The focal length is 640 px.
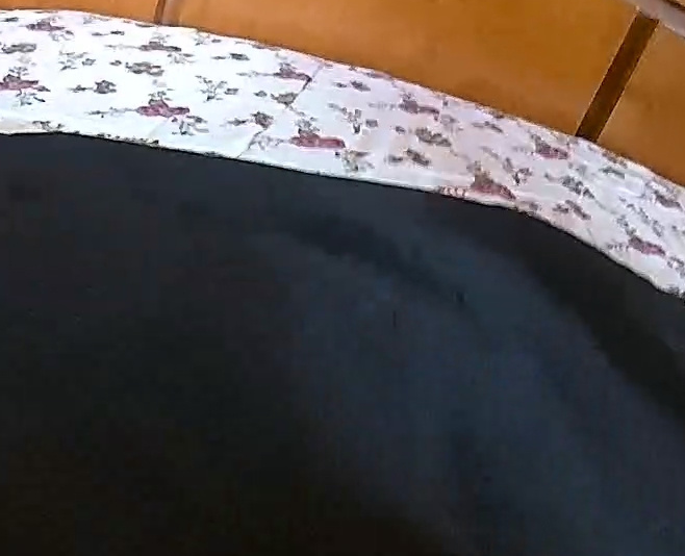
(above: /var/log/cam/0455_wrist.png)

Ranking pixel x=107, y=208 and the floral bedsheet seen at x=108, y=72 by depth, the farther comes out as the floral bedsheet seen at x=108, y=72.
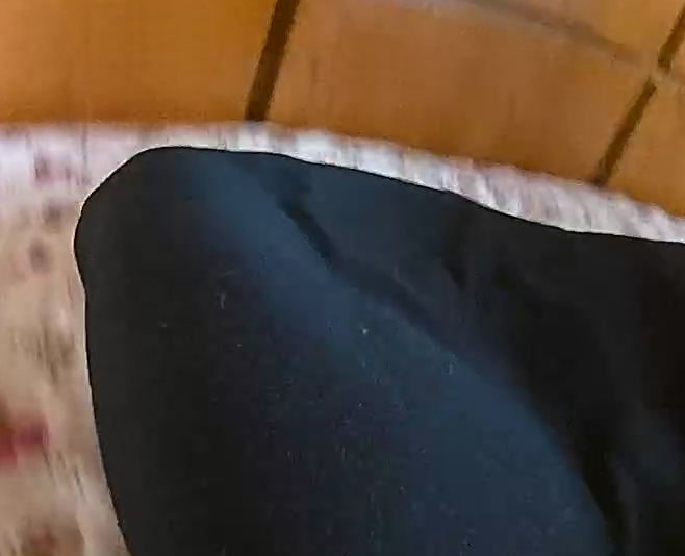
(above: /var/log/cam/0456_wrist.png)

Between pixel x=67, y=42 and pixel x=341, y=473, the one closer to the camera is pixel x=341, y=473.
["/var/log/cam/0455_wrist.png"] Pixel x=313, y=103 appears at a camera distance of thirty-nine centimetres.
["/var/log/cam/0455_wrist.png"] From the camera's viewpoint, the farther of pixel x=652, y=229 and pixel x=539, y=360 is pixel x=652, y=229.
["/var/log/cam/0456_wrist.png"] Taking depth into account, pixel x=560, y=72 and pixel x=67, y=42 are forty-three centimetres apart.
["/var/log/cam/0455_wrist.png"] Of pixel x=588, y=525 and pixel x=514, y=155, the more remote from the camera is pixel x=514, y=155.
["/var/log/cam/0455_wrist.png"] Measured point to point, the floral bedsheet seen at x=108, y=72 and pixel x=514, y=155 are twenty-six centimetres apart.
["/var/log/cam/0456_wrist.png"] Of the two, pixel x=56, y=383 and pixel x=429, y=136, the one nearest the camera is pixel x=56, y=383.
